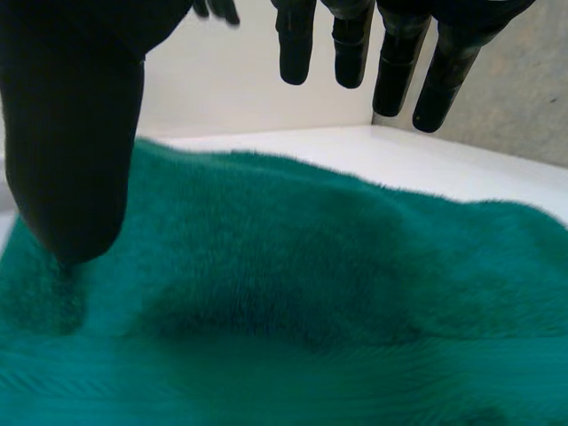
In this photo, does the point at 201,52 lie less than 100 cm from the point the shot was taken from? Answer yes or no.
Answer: Yes
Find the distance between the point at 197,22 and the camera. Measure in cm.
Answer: It's about 54.0 cm away.
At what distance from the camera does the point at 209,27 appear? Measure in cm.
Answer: Estimated at 55.4 cm.
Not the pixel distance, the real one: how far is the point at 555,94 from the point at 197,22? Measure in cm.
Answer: They're about 58.0 cm apart.
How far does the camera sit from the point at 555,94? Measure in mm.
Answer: Roughly 556 mm from the viewpoint.
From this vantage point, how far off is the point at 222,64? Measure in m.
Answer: Somewhere near 0.588 m.
